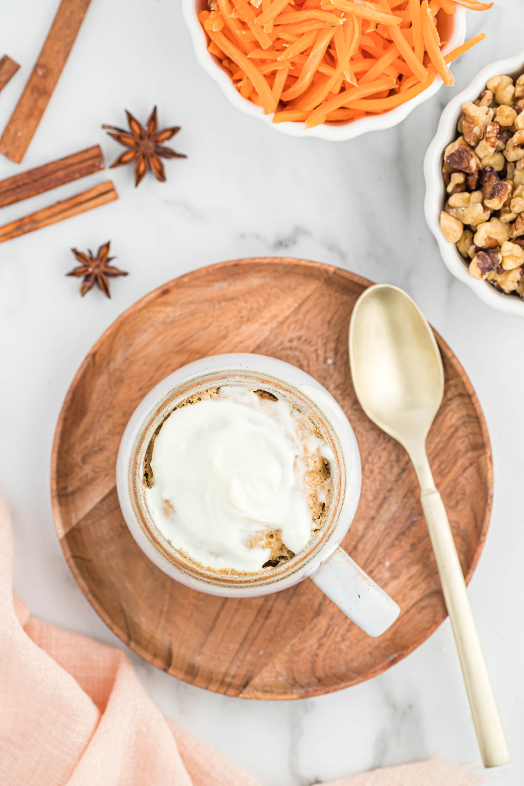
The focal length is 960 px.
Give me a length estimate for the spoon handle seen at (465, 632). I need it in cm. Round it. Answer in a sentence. It's 11 centimetres long.
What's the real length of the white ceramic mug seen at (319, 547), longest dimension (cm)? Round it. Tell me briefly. Probably 12 centimetres.
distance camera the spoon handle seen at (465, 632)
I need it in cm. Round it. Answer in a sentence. I'd say 37 centimetres.
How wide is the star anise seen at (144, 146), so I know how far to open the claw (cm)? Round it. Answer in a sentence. I'd say 3 centimetres.
